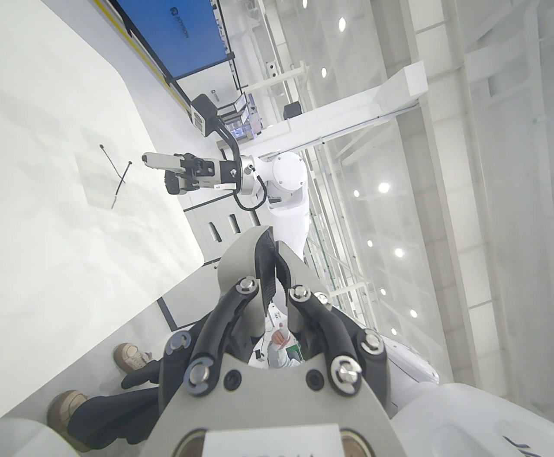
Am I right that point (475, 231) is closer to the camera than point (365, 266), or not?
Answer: Yes
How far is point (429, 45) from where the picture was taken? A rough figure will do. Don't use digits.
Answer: One hundred eighty-one centimetres
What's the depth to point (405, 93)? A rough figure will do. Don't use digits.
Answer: One hundred ninety-three centimetres
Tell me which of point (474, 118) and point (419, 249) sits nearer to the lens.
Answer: Point (474, 118)
